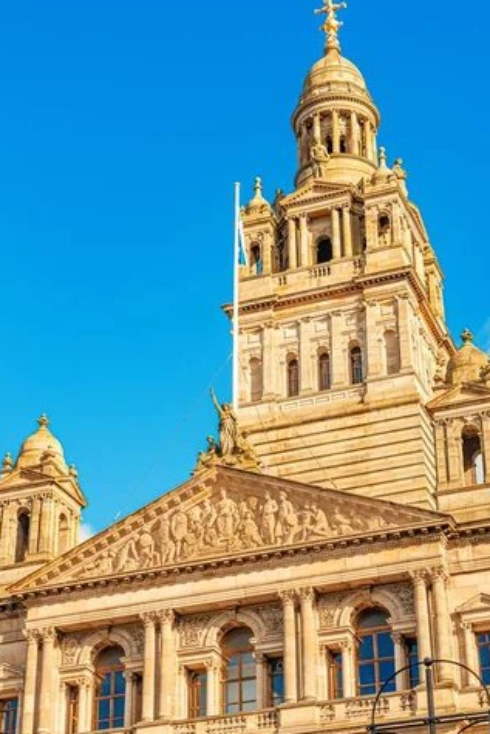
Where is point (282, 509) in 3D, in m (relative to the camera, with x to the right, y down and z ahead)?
(1.15, 4.41, 47.63)

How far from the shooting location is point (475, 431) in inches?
1897

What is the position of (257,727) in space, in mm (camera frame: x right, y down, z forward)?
(362, 10528, 44837)

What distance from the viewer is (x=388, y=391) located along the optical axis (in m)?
56.7

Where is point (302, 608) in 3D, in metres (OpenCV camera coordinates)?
(1.71, 7.22, 45.90)

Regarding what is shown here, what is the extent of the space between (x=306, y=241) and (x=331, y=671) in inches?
859

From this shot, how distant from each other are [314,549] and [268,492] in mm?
2820

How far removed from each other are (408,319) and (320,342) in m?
3.70

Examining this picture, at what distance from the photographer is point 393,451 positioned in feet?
181

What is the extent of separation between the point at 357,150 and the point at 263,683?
91.4 ft

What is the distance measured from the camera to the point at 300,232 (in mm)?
62404

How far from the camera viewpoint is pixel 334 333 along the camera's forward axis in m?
59.2

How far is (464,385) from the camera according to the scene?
4855 cm

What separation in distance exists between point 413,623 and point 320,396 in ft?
48.5

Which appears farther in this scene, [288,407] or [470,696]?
[288,407]

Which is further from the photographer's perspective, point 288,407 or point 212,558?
point 288,407

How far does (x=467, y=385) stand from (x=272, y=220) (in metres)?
17.5

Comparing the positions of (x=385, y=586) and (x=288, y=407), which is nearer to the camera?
(x=385, y=586)

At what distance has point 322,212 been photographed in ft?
205

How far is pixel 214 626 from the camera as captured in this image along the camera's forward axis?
47236 millimetres

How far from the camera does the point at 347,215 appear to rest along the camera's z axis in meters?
62.1
